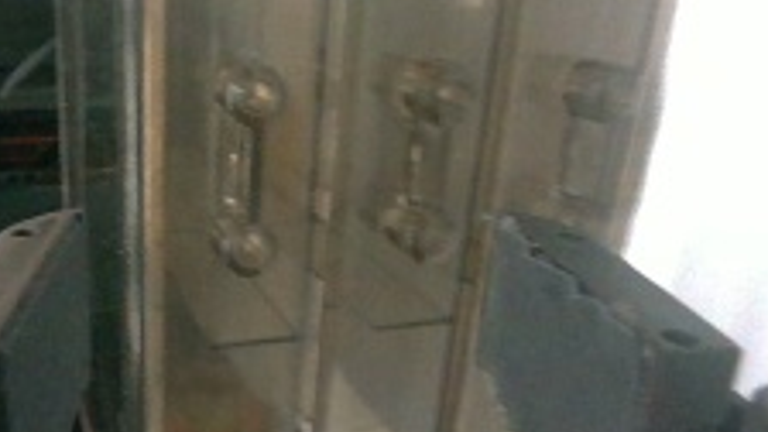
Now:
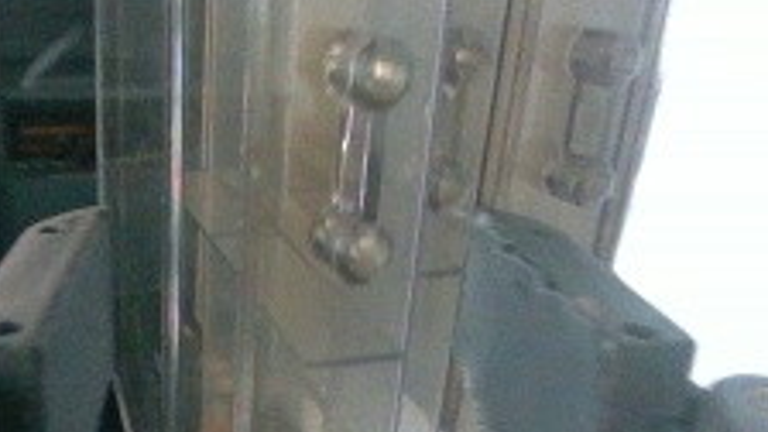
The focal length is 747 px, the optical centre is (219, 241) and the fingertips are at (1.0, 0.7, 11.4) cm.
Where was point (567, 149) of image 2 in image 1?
[561, 188]
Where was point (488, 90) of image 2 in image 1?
[475, 127]
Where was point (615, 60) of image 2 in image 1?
[612, 94]
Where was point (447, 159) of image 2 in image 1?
[434, 206]
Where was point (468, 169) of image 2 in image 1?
[455, 213]
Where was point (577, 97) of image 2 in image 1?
[571, 134]
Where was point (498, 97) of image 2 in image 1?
[486, 134]
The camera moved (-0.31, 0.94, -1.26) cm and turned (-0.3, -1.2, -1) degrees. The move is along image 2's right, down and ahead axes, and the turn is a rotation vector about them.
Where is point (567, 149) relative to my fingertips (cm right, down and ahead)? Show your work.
Match in image 1: (561, 188)
Lens distortion: small
Without the rotation = (561, 188) rotated by (0.3, 1.2, 1) degrees = (581, 190)
Disparity in y = 190 - 149 = 41 px
Pixels from centre = 190 - 241 = -51 px
Depth = (focal length * move down - pixels from centre * move ahead) / disparity = (747 * 0.94 - (-51) * (-1.26)) / 41 = (702.18 - 64.26) / 41 = 637.92 / 41 = 15.6 cm
Right of the camera = (x - centre x) * depth / focal length = (567 - 219) * 15.6 / 747 = 7.3 cm
Down from the camera = (y - centre y) * depth / focal length = (149 - 241) * 15.6 / 747 = -1.9 cm
Offset = (right, down, depth) - fingertips = (7.3, -1.9, 15.6) - (1.0, 0.7, 11.4) = (6.3, -2.6, 4.2) cm
Is that point where the fingertips would close? no
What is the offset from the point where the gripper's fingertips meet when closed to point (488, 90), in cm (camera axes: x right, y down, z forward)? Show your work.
Match in image 1: (475, 127)
Lens distortion: small
Without the rotation = (475, 127) rotated by (0.3, 1.2, 1) degrees = (495, 127)
Disparity in y = 127 - 90 = 37 px
Pixels from centre = 127 - 241 = -114 px
Depth = (focal length * move down - pixels from centre * move ahead) / disparity = (747 * 0.94 - (-114) * (-1.26)) / 37 = (702.18 - 143.64) / 37 = 558.54 / 37 = 15.1 cm
Right of the camera = (x - centre x) * depth / focal length = (488 - 219) * 15.1 / 747 = 5.4 cm
Down from the camera = (y - centre y) * depth / focal length = (90 - 241) * 15.1 / 747 = -3.1 cm
Offset = (right, down, depth) - fingertips = (5.4, -3.1, 15.1) - (1.0, 0.7, 11.4) = (4.4, -3.8, 3.7) cm
Is that point where the fingertips would close? no
